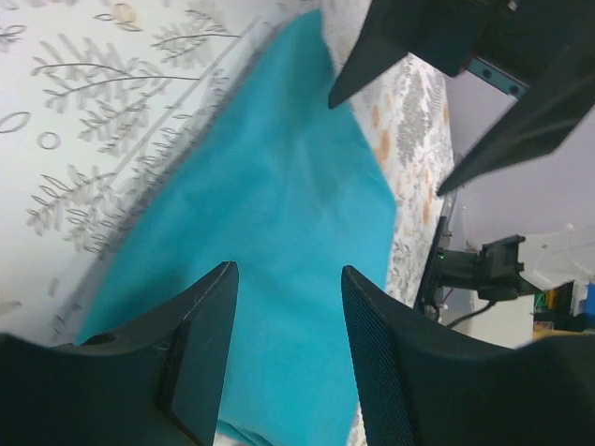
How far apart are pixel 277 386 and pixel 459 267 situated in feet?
1.508

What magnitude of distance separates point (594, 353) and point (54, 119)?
0.153 m

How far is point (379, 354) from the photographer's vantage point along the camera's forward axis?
84mm

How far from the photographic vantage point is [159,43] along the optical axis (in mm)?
160

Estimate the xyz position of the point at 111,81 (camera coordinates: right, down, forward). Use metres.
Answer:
(-0.073, -0.056, 0.143)

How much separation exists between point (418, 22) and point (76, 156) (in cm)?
21.0

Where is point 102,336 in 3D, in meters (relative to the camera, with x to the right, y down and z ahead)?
(-0.040, 0.023, 0.074)

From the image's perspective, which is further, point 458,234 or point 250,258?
point 458,234

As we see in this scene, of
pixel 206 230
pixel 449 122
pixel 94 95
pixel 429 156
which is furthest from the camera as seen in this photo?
pixel 449 122

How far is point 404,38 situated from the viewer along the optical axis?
231 millimetres

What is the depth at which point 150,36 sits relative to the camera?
0.156 meters

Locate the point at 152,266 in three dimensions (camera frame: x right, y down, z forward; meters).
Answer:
(-0.060, 0.018, 0.150)

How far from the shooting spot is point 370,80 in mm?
237

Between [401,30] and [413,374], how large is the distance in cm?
22.0

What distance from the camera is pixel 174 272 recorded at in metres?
0.160

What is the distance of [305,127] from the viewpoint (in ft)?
0.801

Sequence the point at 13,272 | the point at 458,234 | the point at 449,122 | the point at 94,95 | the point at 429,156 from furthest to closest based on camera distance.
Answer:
the point at 458,234 > the point at 449,122 > the point at 429,156 > the point at 94,95 > the point at 13,272

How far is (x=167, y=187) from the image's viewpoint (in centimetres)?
16.1

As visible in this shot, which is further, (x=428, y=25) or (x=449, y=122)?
(x=449, y=122)

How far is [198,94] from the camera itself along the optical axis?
180mm

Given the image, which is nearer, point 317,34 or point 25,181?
point 25,181

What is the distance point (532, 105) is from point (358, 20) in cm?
21.5

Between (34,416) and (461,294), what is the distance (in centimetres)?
82.2
